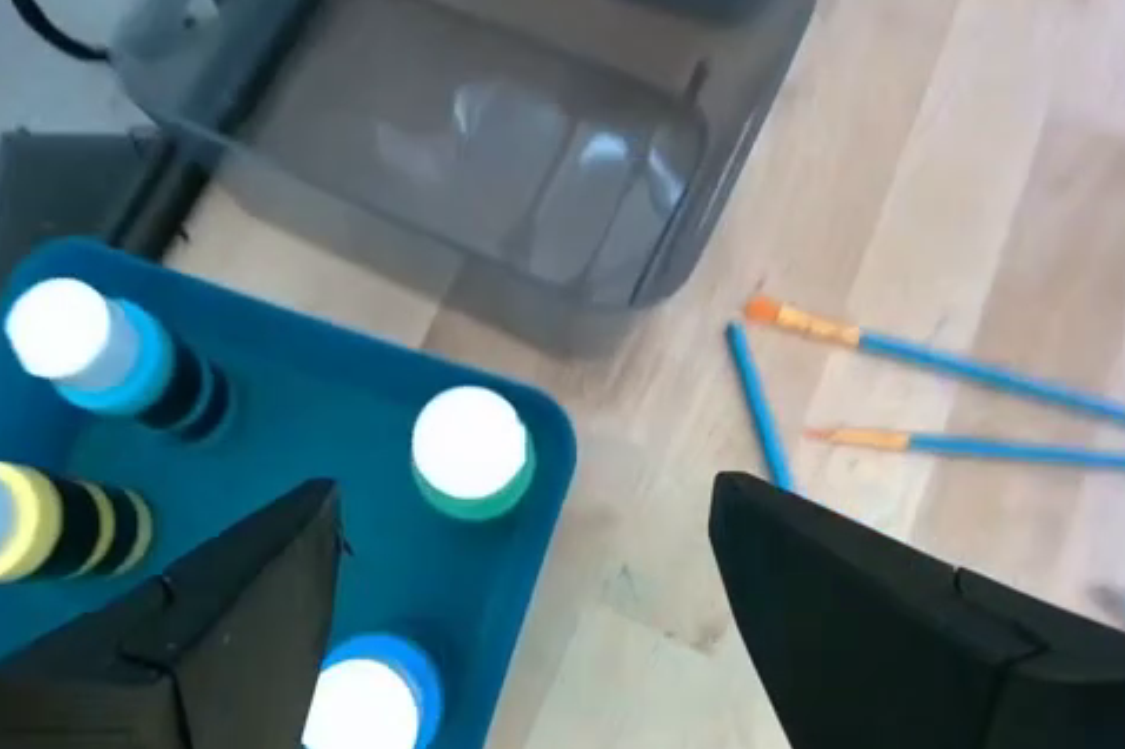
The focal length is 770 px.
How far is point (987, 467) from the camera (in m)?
0.270
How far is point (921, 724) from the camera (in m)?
0.065
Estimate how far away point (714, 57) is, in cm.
31.6
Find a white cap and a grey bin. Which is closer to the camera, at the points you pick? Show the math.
White cap: at (469, 427), depth ≈ 18.3 cm
Grey bin: at (474, 109), depth ≈ 31.8 cm
Comparison: 18.3 < 31.8
Closer: white cap
